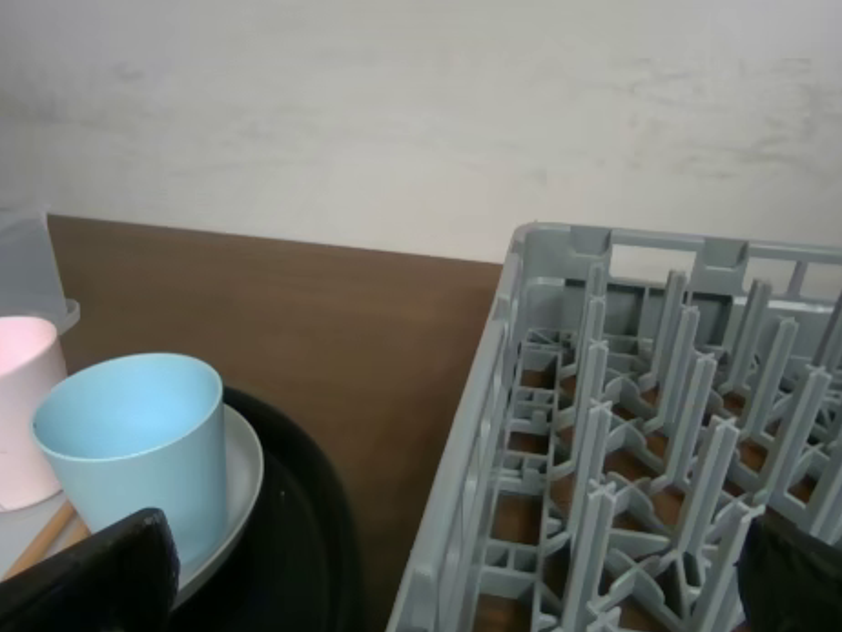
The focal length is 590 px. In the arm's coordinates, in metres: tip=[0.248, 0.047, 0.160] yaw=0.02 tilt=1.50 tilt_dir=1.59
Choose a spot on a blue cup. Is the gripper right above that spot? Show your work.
Blue cup: at (128, 419)
Where the gripper would land: below the picture
Gap right in the picture: about -0.159 m
Gap up in the picture: about 0.164 m
Picture right, in the arm's axes = (cos(yaw), sin(yaw)) = (cos(0.02), sin(0.02)) = (1.000, 0.020)
Picture up, in the arm's axes = (-sin(yaw), cos(yaw)) = (-0.020, 1.000)
Move = gap right * picture right + gap up * picture up = -0.159 * (1.000, 0.020) + 0.164 * (-0.020, 1.000) = (-0.162, 0.161) m
Goal = tip + move = (0.248, 0.047) + (-0.162, 0.161) = (0.086, 0.208) m
Length of the move = sqrt((-0.162)^2 + 0.161^2) = 0.228 m
Lined up (within 0.02 m)? 0.228 >= 0.02, so no
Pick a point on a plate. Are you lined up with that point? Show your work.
Plate: at (243, 445)
Where the gripper would land: below the picture
Gap right in the picture: about -0.119 m
Gap up in the picture: about 0.197 m
Picture right, in the arm's axes = (cos(yaw), sin(yaw)) = (cos(0.02), sin(0.02)) = (1.000, 0.020)
Picture up, in the arm's axes = (-sin(yaw), cos(yaw)) = (-0.020, 1.000)
Move = gap right * picture right + gap up * picture up = -0.119 * (1.000, 0.020) + 0.197 * (-0.020, 1.000) = (-0.123, 0.195) m
Goal = tip + move = (0.248, 0.047) + (-0.123, 0.195) = (0.125, 0.242) m
Length of the move = sqrt((-0.123)^2 + 0.195^2) = 0.231 m
Lined up (within 0.02 m)? 0.231 >= 0.02, so no
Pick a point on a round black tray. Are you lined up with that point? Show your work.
Round black tray: at (279, 601)
Where the gripper would land: below the picture
Gap right in the picture: about -0.078 m
Gap up in the picture: about 0.111 m
Picture right, in the arm's axes = (cos(yaw), sin(yaw)) = (cos(0.02), sin(0.02)) = (1.000, 0.020)
Picture up, in the arm's axes = (-sin(yaw), cos(yaw)) = (-0.020, 1.000)
Move = gap right * picture right + gap up * picture up = -0.078 * (1.000, 0.020) + 0.111 * (-0.020, 1.000) = (-0.080, 0.109) m
Goal = tip + move = (0.248, 0.047) + (-0.080, 0.109) = (0.168, 0.156) m
Length of the move = sqrt((-0.080)^2 + 0.109^2) = 0.135 m
Lined up (within 0.02 m)? 0.135 >= 0.02, so no
